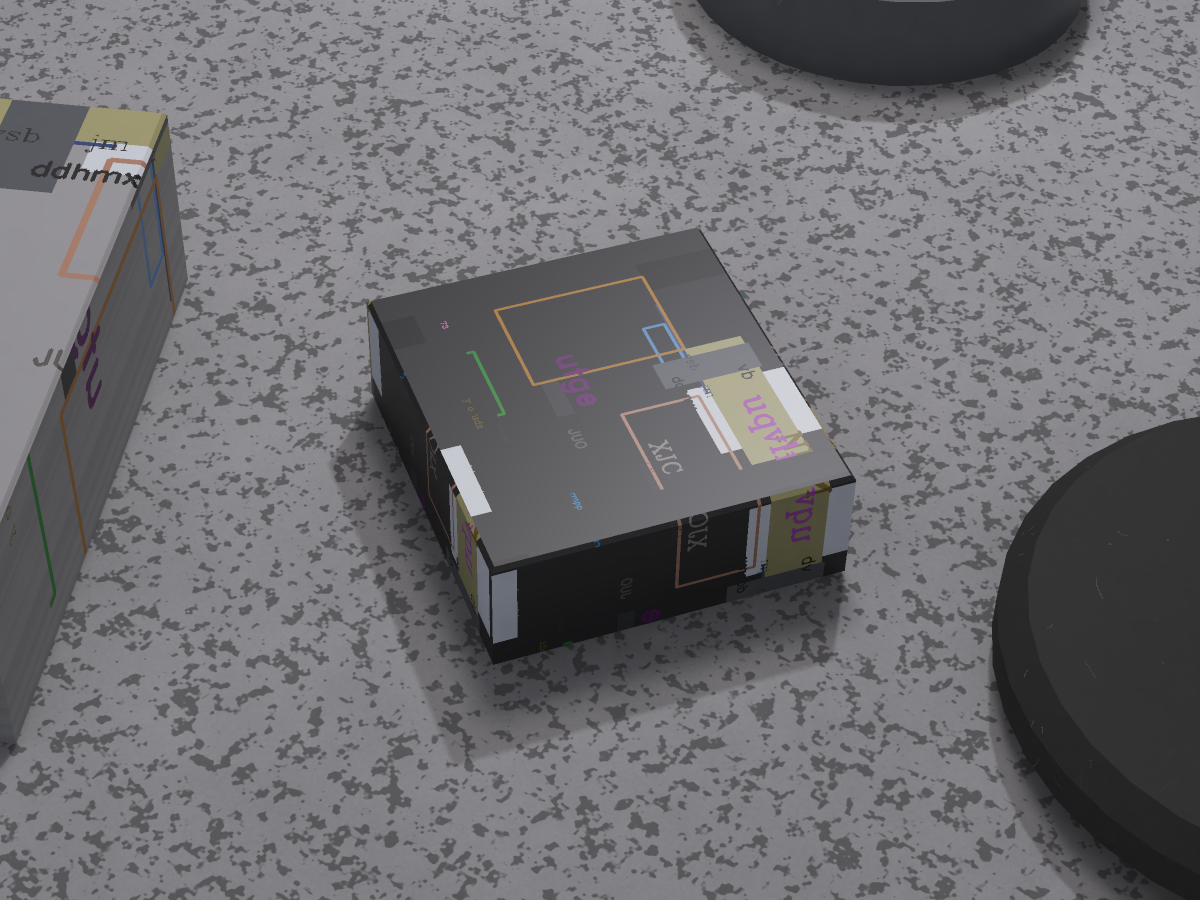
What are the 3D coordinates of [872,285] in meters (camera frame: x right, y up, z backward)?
(0.060, 0.036, -0.555)

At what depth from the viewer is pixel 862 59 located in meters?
0.60

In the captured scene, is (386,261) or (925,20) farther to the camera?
(925,20)

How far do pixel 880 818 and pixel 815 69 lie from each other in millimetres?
224

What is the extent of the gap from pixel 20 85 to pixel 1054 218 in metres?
0.24

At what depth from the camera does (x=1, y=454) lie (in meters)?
0.45

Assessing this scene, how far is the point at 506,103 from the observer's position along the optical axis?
0.60 metres

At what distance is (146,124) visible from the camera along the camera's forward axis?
1.693ft

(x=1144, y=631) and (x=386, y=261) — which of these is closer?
(x=1144, y=631)

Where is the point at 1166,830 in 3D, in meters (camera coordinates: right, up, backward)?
(0.096, -0.065, -0.430)

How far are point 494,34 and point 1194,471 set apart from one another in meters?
0.22

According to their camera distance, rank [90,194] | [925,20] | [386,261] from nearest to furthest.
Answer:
[90,194]
[386,261]
[925,20]

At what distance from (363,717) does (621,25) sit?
0.23 m

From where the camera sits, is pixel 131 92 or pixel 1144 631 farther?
pixel 131 92

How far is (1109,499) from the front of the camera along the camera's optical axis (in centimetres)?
48.4

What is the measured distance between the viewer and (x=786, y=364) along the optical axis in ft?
1.76

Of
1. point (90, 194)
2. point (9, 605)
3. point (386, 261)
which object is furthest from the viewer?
point (386, 261)

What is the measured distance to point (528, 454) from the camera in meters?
0.48

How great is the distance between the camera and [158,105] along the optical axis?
0.60 m

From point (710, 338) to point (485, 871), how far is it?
12.1 cm

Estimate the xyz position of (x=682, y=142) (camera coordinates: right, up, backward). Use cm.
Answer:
(1.9, 7.2, -59.0)

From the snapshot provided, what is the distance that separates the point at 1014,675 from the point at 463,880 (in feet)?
0.35

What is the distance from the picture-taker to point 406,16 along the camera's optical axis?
625mm
